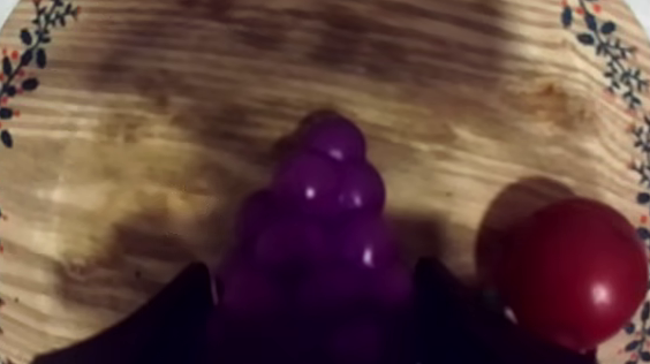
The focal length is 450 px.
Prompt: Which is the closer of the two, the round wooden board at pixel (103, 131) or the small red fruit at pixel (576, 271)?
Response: small red fruit

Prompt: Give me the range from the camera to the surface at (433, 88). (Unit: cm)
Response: 14.0

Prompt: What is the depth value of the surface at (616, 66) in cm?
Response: 13.2

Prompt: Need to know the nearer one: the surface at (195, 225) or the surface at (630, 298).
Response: surface at (630, 298)

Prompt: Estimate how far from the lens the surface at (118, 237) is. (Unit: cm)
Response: 14.4

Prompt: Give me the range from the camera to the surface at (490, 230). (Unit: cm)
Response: 14.3

